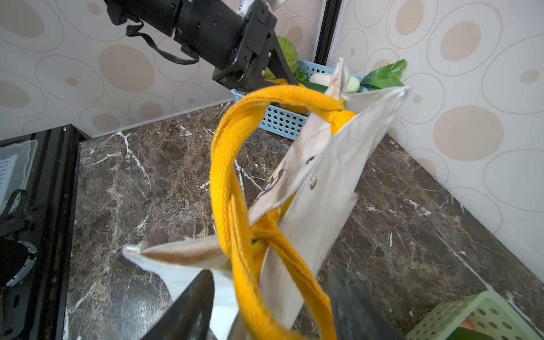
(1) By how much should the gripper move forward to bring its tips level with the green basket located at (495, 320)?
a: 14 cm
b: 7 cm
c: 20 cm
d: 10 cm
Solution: b
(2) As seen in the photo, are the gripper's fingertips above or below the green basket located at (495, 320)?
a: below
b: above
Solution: b
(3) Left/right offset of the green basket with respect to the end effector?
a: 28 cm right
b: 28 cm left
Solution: a
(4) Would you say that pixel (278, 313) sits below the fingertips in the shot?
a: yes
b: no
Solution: a
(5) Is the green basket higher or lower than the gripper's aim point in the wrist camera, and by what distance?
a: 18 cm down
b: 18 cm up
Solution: a
